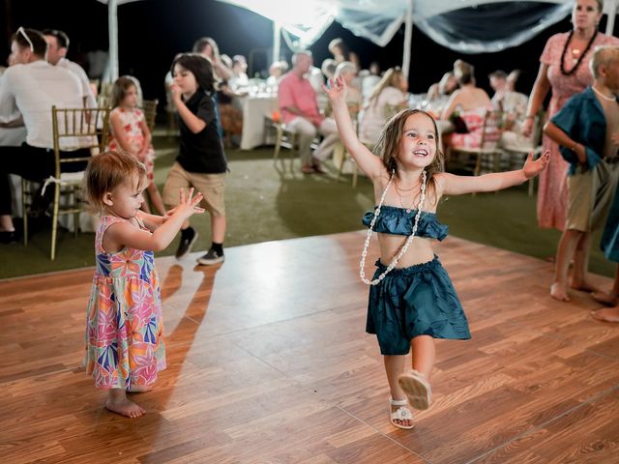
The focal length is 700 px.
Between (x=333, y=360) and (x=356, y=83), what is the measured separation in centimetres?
679

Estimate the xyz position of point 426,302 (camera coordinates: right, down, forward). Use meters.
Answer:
(0.38, 0.23, 2.30)

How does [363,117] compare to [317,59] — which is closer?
[363,117]

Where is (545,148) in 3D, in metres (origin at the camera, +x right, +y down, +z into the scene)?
(1.58, -0.56, 4.73)

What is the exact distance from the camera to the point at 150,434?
235cm

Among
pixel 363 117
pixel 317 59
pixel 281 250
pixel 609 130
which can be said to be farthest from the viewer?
pixel 317 59

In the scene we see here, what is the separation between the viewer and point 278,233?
5266mm

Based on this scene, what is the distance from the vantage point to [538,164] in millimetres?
2420

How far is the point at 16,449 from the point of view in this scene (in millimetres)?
2223

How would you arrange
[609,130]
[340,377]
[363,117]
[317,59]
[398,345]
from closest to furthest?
[398,345] → [340,377] → [609,130] → [363,117] → [317,59]

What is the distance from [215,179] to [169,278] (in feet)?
2.19

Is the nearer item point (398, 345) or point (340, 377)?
point (398, 345)

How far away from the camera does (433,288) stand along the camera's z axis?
2326 millimetres

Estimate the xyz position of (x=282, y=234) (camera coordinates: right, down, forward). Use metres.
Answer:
(-0.20, 0.02, 5.25)

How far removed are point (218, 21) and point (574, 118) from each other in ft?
38.7

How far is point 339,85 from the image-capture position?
2.36 meters

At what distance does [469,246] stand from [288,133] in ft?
17.9

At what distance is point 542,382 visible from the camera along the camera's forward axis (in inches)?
114

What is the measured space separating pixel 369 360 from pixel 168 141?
25.0 feet

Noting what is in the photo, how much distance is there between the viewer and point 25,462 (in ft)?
7.06

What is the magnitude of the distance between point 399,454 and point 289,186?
5.01 meters

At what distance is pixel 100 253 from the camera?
2.38 meters

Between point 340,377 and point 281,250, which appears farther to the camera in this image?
point 281,250
